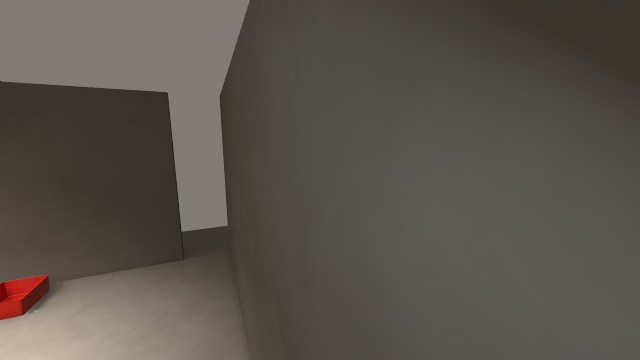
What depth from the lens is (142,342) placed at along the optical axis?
2.335 metres

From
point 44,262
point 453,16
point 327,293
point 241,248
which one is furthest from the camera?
point 44,262

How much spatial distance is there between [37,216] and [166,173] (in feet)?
4.910

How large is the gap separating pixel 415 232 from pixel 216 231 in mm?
5321

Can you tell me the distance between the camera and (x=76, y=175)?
3.181 m

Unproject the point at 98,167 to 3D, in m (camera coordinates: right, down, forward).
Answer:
(-2.905, -0.164, 3.258)

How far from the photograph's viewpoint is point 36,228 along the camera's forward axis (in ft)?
10.196

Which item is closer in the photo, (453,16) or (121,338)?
(453,16)

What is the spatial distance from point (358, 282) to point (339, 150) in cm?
21.9

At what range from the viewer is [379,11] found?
30.9 cm

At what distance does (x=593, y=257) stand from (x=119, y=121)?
14.013 feet

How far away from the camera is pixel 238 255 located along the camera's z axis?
2539mm

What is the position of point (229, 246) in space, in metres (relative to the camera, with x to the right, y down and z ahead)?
(-1.490, 1.095, 4.089)

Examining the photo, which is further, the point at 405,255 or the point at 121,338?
the point at 121,338

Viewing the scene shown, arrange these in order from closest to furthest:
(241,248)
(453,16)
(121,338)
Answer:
(453,16) < (241,248) < (121,338)

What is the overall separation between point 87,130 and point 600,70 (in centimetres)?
436.6

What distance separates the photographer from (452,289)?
9.41 inches

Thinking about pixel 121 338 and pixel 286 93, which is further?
pixel 121 338

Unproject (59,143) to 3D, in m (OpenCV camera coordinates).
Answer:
(-3.215, -0.450, 3.065)

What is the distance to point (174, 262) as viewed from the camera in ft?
12.458

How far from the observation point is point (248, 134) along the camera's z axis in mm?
1365

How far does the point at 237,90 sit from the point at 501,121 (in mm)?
1744

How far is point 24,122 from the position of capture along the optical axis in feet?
9.553
